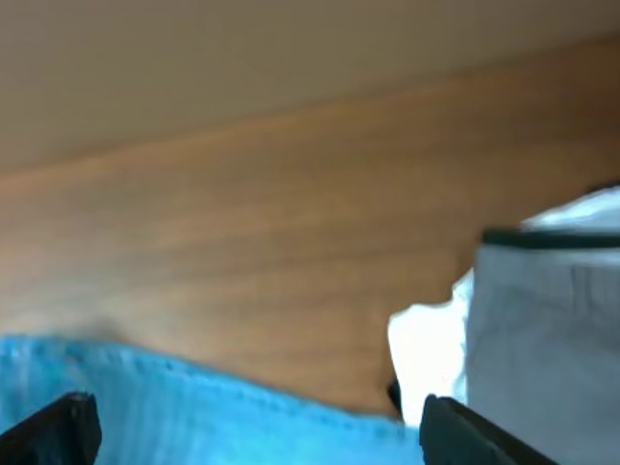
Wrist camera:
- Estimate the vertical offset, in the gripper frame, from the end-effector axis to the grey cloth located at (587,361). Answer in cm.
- The gripper should go 16.8 cm down.
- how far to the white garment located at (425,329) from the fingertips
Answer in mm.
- approx 377 mm
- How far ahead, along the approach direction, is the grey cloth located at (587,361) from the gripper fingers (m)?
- 0.230 m more.
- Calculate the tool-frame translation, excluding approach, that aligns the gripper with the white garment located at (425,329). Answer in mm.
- It's 158 mm right and 179 mm down.
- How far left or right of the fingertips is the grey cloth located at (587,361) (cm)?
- Probably 27.1 cm right.
